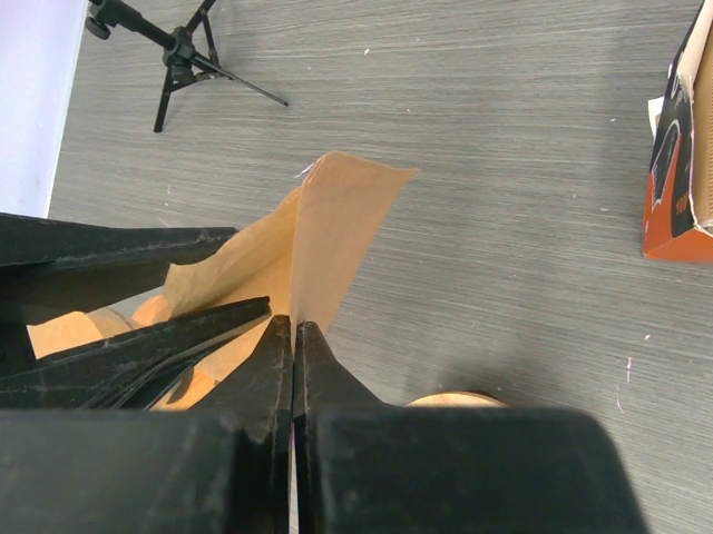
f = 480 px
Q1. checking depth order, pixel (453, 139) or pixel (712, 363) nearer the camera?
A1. Between pixel (453, 139) and pixel (712, 363), the lens is nearest to pixel (712, 363).

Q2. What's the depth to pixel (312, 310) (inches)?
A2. Seen from the camera, pixel (312, 310) lies at a depth of 5.7 inches.

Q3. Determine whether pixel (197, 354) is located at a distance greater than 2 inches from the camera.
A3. yes

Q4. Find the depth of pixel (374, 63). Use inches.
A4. From the viewpoint of this photo, pixel (374, 63) is 17.6 inches away.

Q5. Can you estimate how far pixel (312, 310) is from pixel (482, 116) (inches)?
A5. The distance of pixel (482, 116) from pixel (312, 310) is about 12.2 inches.

